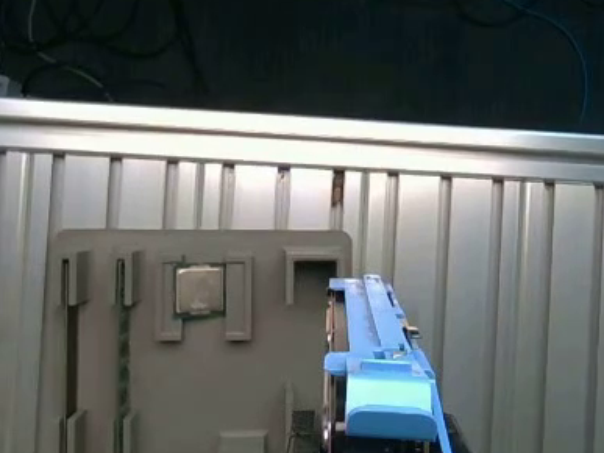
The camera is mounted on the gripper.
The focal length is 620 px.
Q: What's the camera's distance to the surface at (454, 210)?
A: 45.3 centimetres
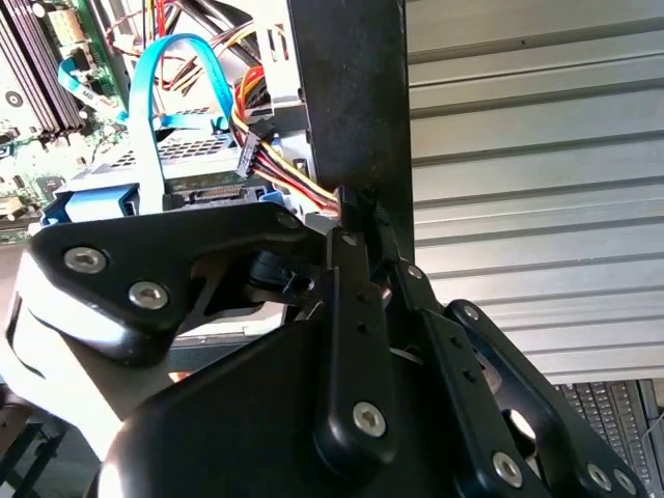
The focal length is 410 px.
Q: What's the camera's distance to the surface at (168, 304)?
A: 7.2 centimetres
